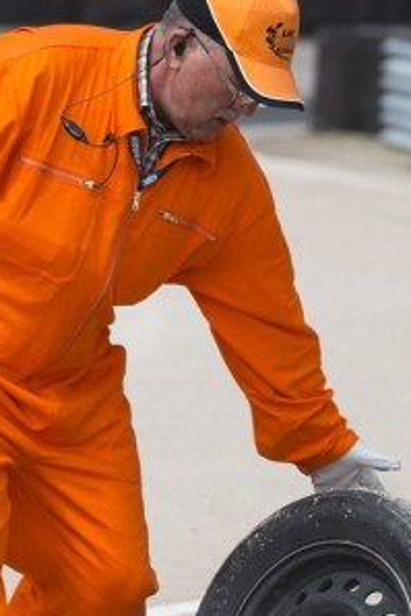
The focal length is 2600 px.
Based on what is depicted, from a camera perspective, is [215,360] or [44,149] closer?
[44,149]

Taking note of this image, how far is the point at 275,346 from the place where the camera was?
5.62m

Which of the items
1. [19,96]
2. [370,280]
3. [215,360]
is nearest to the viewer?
[19,96]

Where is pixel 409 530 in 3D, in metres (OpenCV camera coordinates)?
(0.41, 0.45, 5.27)

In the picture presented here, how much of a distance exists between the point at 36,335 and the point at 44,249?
0.19 meters

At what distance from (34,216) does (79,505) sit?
25.0 inches

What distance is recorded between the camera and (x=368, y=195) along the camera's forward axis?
16.0 meters

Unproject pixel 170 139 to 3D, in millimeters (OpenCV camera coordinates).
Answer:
(-70, -338, 5217)

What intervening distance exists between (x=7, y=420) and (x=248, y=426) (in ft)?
14.4

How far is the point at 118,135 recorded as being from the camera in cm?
516

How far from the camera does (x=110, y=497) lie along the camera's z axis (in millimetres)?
5386

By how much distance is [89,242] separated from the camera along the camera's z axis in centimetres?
515

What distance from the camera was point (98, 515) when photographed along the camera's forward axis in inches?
211

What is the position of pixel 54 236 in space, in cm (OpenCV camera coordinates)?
(-30, -14, 513)

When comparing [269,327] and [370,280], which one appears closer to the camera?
[269,327]

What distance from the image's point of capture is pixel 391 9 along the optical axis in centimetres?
2724

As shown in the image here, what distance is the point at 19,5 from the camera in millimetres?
26065

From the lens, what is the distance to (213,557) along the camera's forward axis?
780 centimetres

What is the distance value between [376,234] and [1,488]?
9.32 metres

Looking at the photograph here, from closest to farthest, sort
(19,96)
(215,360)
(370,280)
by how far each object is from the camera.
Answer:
(19,96) → (215,360) → (370,280)

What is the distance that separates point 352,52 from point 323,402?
13.4 meters

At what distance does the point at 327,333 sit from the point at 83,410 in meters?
6.04
